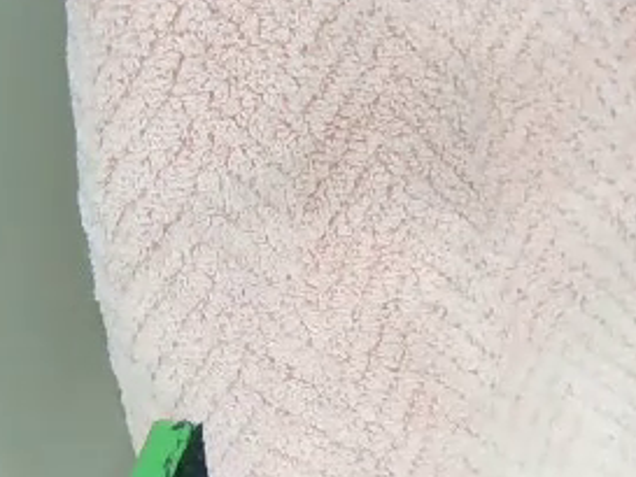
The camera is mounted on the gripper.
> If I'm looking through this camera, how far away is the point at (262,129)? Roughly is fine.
around 20 cm
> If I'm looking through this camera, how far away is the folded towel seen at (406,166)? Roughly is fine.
around 22 cm
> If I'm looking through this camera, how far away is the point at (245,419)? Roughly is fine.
around 21 cm
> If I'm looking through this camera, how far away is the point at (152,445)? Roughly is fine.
around 14 cm
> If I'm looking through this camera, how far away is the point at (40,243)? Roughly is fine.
around 25 cm
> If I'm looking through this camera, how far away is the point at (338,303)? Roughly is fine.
around 22 cm
